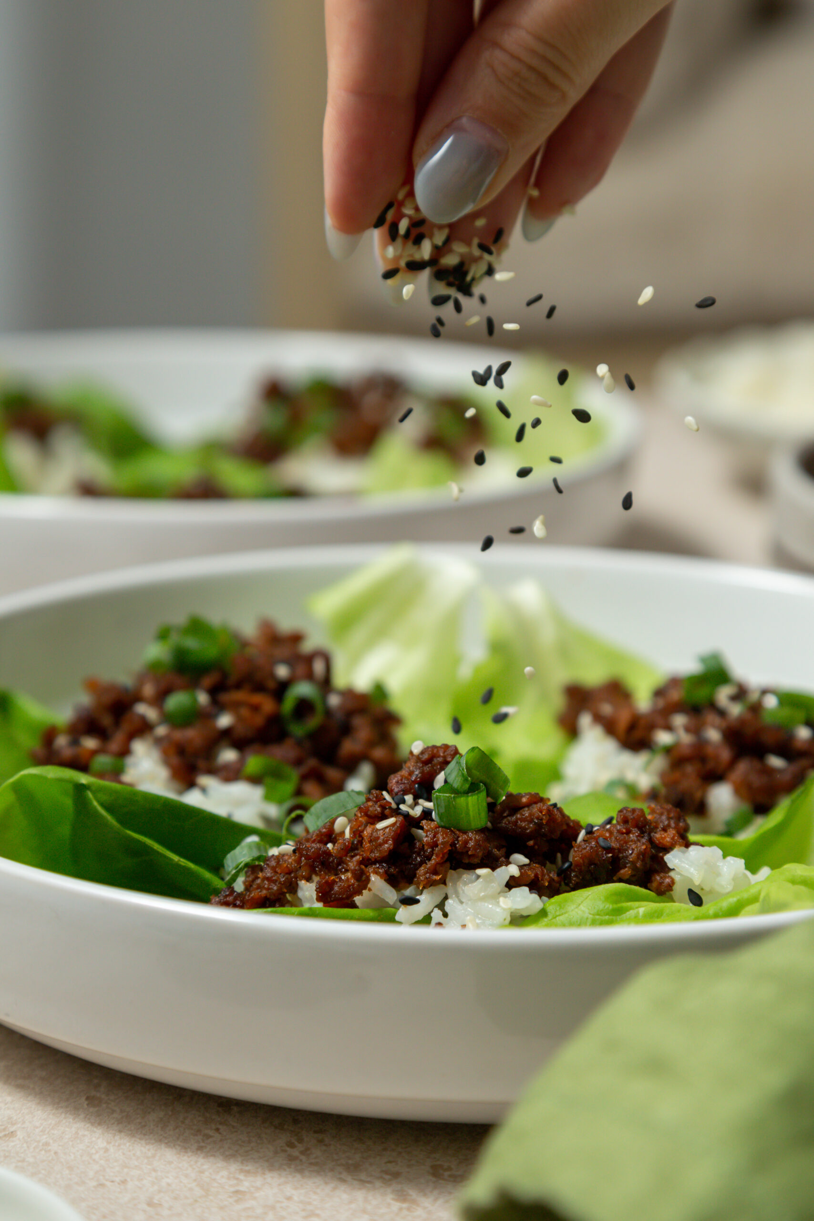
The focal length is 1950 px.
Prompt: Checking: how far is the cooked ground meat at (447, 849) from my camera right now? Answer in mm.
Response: Somewhere near 361 mm.

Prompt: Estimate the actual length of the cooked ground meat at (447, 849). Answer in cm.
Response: It comes to about 9.0 cm.

